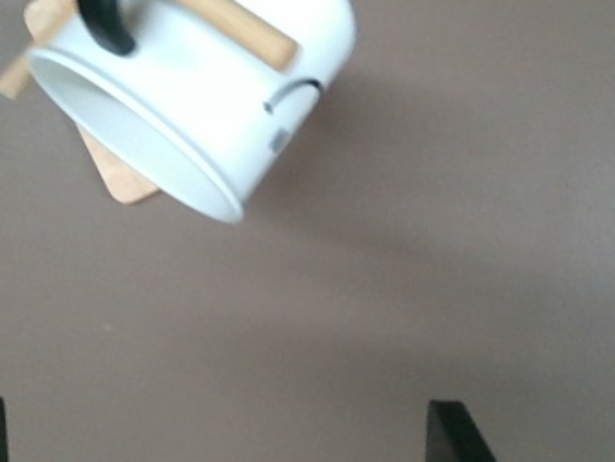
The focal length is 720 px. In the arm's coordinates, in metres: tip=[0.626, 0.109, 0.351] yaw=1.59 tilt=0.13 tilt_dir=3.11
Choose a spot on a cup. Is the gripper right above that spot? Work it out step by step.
Cup: pixel (220, 69)
Spot straight below the gripper: (246, 277)
Offset right in the image ≈ -0.001 m
Offset up in the image ≈ 0.097 m
Image right, in the arm's axes = (cos(yaw), sin(yaw)) = (cos(1.59), sin(1.59)) = (-0.019, 1.000)
Image up, in the arm's axes = (-sin(yaw), cos(yaw)) = (-1.000, -0.019)
Move = offset right × image right + offset up × image up = -0.001 × (-0.019, 1.000) + 0.097 × (-1.000, -0.019) = (-0.097, -0.003) m
New position = tip + move = (0.626, 0.109) + (-0.097, -0.003) = (0.529, 0.106) m
Distance to move = √((-0.097)² + (-0.003)²) = 0.097 m
Lined up (within 0.02 m)? 0.097 ≥ 0.02, so no
